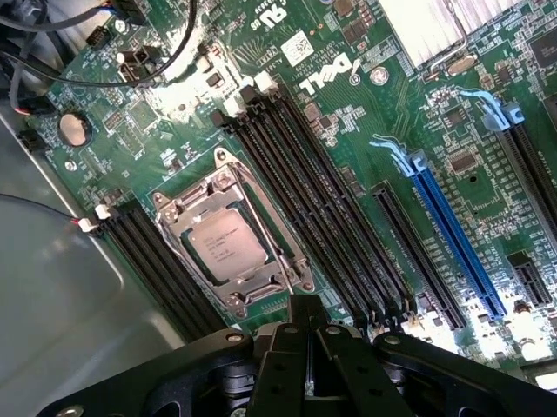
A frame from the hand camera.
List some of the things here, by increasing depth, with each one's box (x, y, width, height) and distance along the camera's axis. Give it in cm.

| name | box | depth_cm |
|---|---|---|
| silver heatsink | [379, 0, 143, 67] | 14.5 |
| black PCIe slot | [499, 124, 58, 126] | 14.9 |
| green motherboard | [28, 0, 529, 370] | 15.6 |
| blue PCIe slot | [409, 156, 98, 164] | 16.3 |
| black RAM slot | [507, 252, 46, 55] | 16.8 |
| black PCIe slot | [373, 184, 93, 145] | 18.1 |
| black PCIe slot | [260, 109, 139, 207] | 18.5 |
| black PCIe slot | [272, 86, 144, 225] | 18.6 |
| black RAM slot | [236, 116, 147, 205] | 18.8 |
| black PCIe slot | [231, 117, 152, 204] | 19.0 |
| black cable | [9, 0, 38, 114] | 19.1 |
| metal CPU socket | [153, 152, 161, 166] | 20.8 |
| black cable | [45, 17, 30, 51] | 22.5 |
| black PCIe slot | [101, 201, 125, 141] | 23.8 |

